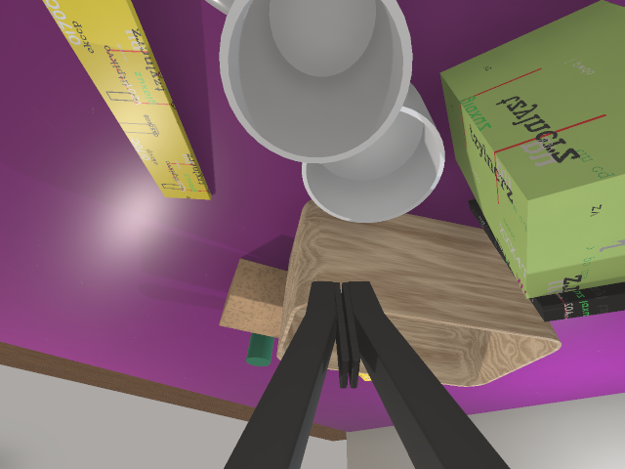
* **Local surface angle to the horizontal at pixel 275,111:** 90°
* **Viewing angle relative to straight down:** 47°
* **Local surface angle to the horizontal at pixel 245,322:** 0°
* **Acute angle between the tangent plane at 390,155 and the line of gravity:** 90°
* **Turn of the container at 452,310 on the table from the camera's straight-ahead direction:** 80°
